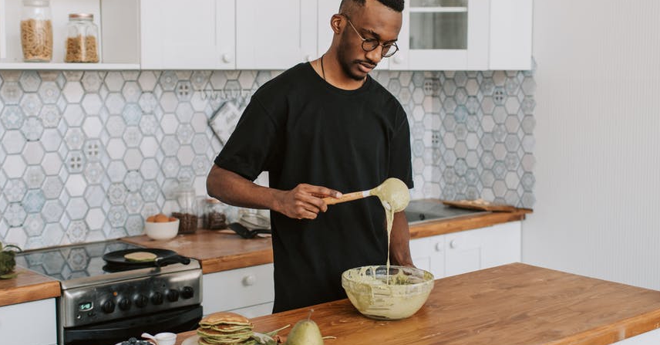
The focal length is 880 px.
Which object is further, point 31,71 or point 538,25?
point 538,25

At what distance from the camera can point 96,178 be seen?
372cm

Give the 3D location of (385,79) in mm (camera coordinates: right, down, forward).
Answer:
(292, -495, 4697)

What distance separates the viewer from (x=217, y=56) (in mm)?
3560

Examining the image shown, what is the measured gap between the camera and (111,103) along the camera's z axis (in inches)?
146

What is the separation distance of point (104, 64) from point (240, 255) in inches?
35.3

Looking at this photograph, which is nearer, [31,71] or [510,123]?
[31,71]

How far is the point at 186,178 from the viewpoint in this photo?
3.98 meters

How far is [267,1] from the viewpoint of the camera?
3.70 m

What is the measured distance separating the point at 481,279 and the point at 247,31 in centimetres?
149

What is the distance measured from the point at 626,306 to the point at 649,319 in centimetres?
8

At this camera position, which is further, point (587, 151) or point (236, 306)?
point (587, 151)

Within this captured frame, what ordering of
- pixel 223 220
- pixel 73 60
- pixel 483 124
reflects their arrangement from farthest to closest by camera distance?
1. pixel 483 124
2. pixel 223 220
3. pixel 73 60

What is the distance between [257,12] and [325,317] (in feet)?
5.63

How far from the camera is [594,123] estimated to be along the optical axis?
4127 millimetres

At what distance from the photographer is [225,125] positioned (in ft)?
13.4

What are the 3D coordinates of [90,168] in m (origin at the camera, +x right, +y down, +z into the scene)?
(-1.02, -0.02, 3.70)

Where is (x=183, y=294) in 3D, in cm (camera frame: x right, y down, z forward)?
(-53, 44, 318)

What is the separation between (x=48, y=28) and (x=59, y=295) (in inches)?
39.9

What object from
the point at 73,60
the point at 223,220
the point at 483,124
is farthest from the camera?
the point at 483,124

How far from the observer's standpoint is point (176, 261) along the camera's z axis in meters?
3.22

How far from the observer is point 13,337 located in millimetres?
2825

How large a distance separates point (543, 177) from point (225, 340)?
109 inches
